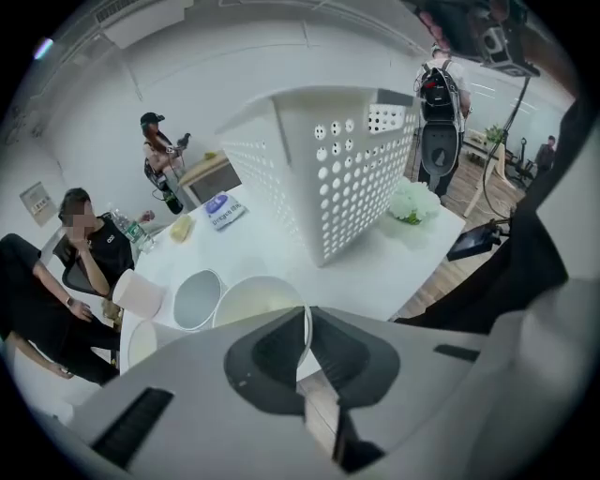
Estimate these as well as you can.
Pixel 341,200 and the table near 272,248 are 17 centimeters apart.
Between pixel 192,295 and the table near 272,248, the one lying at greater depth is the table near 272,248.
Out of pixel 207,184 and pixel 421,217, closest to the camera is pixel 421,217.
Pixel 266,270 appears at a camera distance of 23 centimeters.
